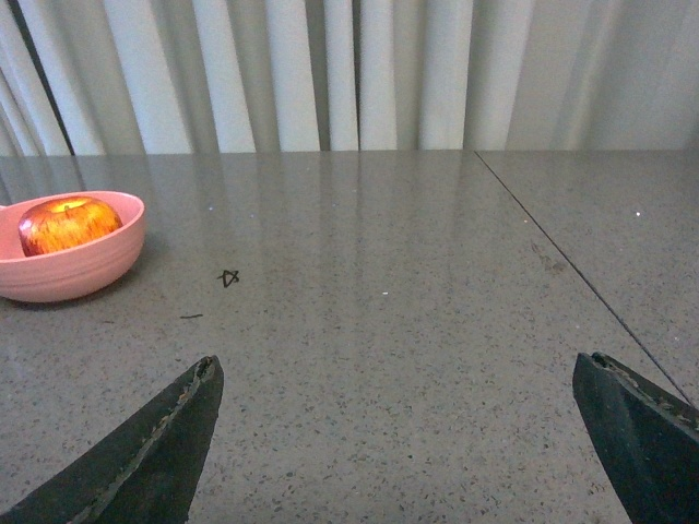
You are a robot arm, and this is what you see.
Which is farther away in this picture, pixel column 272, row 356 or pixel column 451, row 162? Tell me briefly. Farther: pixel column 451, row 162
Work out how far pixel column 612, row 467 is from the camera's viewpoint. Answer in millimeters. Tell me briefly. Roughly 88 mm from the viewpoint.
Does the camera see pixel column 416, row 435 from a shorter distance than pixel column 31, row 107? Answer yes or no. Yes.
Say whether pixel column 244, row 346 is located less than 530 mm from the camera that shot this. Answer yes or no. Yes.
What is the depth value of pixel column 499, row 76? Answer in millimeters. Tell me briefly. 664 mm or so.
